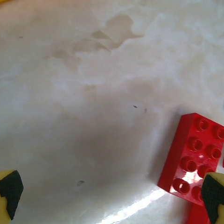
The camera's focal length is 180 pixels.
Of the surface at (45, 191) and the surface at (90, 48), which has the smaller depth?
surface at (45, 191)
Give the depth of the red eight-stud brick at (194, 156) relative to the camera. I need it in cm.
13.8
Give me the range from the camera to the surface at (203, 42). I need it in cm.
17.6
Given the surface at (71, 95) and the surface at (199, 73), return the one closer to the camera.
surface at (71, 95)
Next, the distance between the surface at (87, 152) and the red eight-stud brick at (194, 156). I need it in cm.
8.1
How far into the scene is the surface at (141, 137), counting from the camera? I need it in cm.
15.1
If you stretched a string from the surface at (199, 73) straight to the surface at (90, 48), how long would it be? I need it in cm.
10.2
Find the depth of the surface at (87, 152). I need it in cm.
14.1
